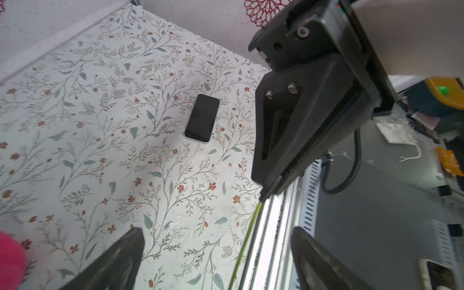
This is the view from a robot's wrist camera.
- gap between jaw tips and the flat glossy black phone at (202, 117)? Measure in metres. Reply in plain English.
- The distance separating the flat glossy black phone at (202, 117) from the fingertips is 0.372 m.
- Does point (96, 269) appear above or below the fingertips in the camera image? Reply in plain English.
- Point (96, 269) appears below the fingertips in the camera image.
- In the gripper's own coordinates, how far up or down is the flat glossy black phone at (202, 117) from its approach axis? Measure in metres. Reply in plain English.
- In the end effector's frame, the vertical correction needed to align with the flat glossy black phone at (202, 117) is 0.054 m down.
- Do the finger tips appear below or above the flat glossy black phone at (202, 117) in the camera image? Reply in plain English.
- The finger tips appear below the flat glossy black phone at (202, 117) in the camera image.
